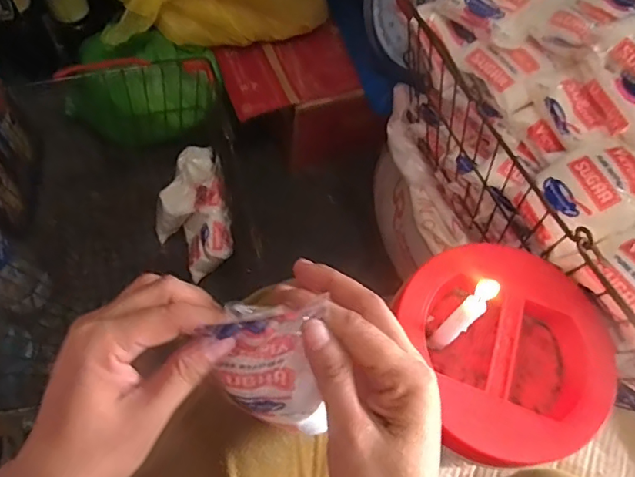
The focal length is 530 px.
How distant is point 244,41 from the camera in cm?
80.6

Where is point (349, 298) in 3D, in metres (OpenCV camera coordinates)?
(0.016, 0.031, 0.274)

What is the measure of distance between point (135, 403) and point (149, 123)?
0.695 meters

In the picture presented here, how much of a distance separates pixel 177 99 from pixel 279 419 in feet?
2.132

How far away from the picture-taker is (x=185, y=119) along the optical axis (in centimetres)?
85.8

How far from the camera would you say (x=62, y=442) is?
0.715 ft

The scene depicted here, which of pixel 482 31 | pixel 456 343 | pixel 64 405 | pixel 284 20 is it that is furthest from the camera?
pixel 284 20

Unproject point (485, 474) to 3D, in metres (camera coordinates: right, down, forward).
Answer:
(0.180, 0.255, 0.582)

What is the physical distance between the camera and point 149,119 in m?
0.837

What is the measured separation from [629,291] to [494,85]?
0.211m

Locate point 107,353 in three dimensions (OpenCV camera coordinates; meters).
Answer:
(-0.093, 0.050, 0.226)

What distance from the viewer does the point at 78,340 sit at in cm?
22.6

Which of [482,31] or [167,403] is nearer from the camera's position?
[167,403]

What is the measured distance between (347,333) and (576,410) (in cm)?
23.3

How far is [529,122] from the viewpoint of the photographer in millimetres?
504

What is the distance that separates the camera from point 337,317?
9.63 inches

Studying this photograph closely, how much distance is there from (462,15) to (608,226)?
22.9cm

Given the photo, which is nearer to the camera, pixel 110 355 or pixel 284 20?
pixel 110 355

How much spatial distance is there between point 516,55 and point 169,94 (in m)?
0.526

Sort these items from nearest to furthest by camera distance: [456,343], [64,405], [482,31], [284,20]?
1. [64,405]
2. [456,343]
3. [482,31]
4. [284,20]

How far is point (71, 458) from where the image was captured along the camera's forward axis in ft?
0.714

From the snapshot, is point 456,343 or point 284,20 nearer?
point 456,343

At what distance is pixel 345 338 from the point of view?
244mm
